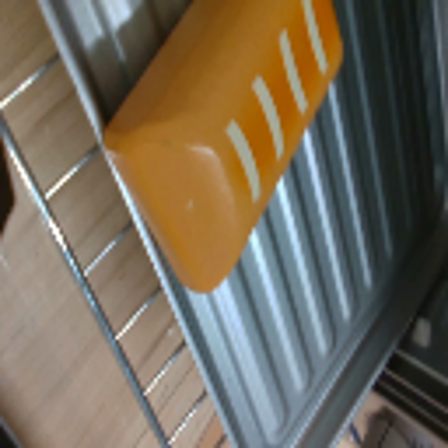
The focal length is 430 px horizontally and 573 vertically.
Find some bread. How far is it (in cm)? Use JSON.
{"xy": [218, 131], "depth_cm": 12.7}
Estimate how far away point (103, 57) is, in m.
0.137
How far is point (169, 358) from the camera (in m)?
0.303
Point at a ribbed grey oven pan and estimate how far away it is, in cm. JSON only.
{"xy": [334, 299], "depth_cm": 23.2}
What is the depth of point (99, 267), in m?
0.262
